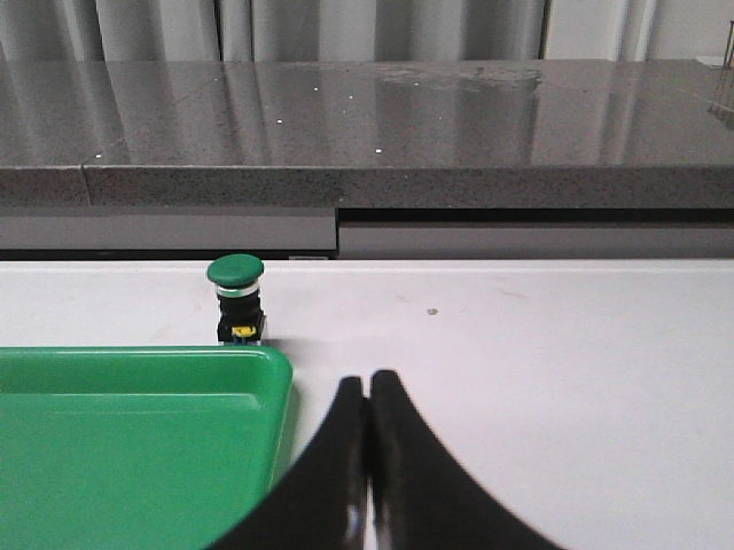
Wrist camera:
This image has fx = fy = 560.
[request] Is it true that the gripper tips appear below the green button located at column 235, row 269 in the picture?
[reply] Yes.
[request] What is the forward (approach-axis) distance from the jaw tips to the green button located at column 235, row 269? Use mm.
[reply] The axial distance from the jaws to the green button located at column 235, row 269 is 258 millimetres.
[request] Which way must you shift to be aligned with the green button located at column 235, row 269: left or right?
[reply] Relative to my fingers, the green button located at column 235, row 269 is on my left.
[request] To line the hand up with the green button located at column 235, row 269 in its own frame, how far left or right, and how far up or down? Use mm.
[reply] To center the green button located at column 235, row 269 on the tool axis, the gripper moves 92 millimetres left and 69 millimetres down.
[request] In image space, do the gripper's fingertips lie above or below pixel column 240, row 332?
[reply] The gripper's fingertips appear below pixel column 240, row 332 in the photo.
